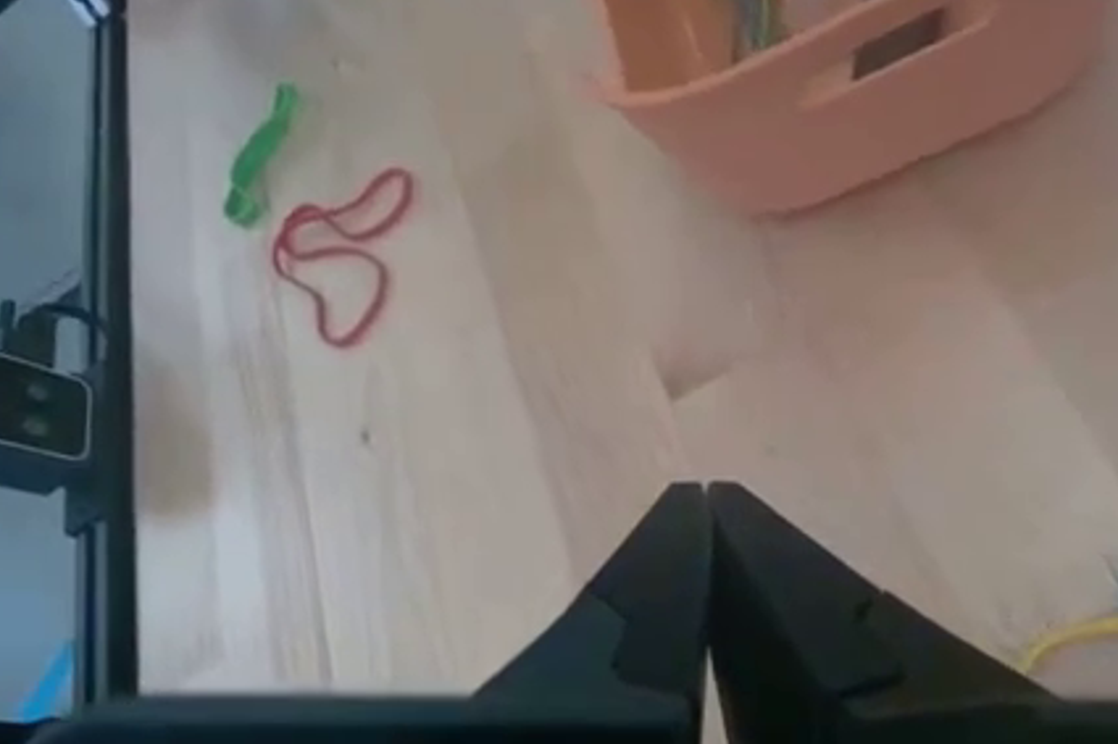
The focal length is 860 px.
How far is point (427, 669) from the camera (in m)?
0.261
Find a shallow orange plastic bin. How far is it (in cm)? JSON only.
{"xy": [782, 130], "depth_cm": 21.2}
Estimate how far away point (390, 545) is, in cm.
28.4
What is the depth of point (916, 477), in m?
0.217
